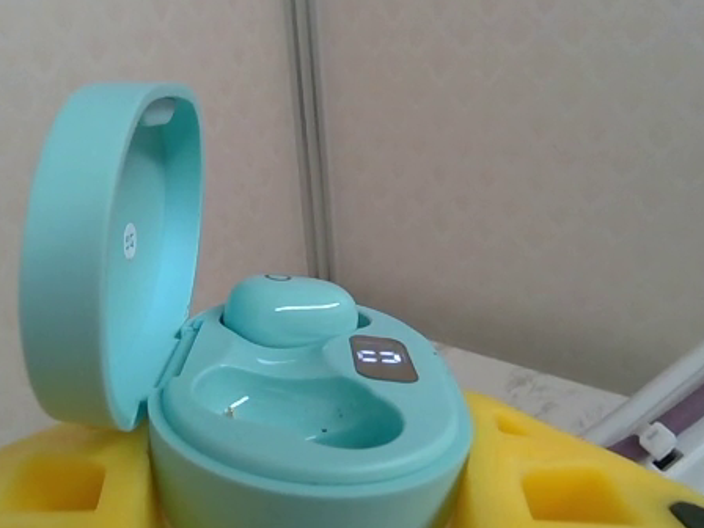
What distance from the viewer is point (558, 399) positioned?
0.76 meters

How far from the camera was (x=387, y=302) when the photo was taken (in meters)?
1.01

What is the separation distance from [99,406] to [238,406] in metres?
0.02

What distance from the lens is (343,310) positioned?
9.5 centimetres

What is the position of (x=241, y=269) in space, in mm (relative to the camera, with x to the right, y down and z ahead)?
(-164, 8, 897)

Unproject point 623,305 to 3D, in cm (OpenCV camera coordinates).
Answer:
(33.8, 5.2, 79.6)

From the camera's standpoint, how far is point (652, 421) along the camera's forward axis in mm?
208

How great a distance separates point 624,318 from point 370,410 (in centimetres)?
80.2

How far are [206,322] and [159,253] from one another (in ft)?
0.05

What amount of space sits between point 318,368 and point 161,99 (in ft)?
0.13

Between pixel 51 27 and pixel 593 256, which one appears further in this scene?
pixel 593 256

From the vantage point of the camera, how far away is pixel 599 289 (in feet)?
2.64

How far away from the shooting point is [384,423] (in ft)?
0.24

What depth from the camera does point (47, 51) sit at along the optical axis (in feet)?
1.90

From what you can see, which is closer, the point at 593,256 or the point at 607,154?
the point at 607,154

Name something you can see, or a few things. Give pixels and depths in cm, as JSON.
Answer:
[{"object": "seated earbud", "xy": [289, 310], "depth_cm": 9.0}, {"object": "open teal charging case", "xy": [307, 453], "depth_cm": 6.1}]

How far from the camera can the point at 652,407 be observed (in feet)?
0.69
